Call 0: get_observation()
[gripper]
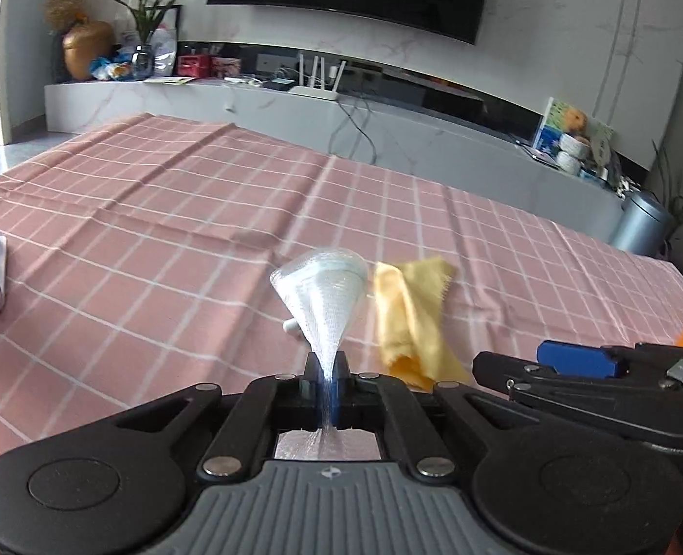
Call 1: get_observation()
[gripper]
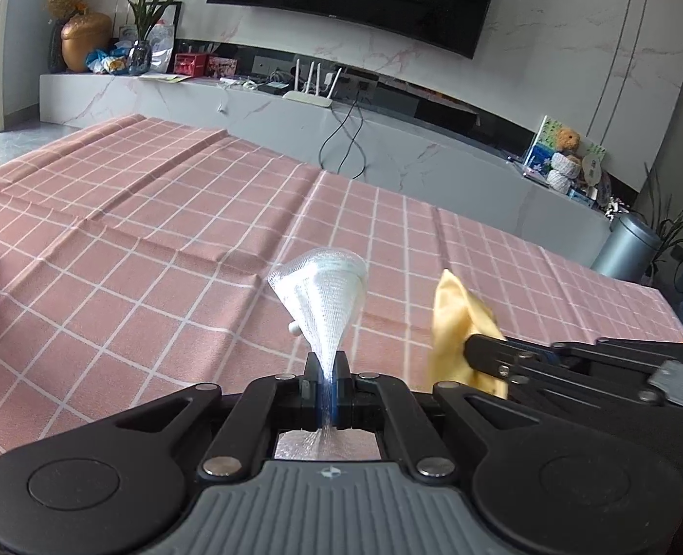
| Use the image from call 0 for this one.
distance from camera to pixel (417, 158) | 140.6 cm |
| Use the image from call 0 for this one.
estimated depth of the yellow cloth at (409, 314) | 24.4 cm |
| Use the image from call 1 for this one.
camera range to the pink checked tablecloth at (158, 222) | 31.4 cm |
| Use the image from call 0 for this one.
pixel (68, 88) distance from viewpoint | 136.1 cm |
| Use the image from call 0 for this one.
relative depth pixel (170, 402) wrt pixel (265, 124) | -132.8 cm |
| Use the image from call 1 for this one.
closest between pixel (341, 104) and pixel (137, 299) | pixel (137, 299) |
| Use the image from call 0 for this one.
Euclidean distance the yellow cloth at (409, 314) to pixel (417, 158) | 129.5 cm |
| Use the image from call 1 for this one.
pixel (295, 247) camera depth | 33.5 cm |
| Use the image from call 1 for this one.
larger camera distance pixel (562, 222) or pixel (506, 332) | pixel (562, 222) |
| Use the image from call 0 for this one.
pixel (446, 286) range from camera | 29.7 cm |
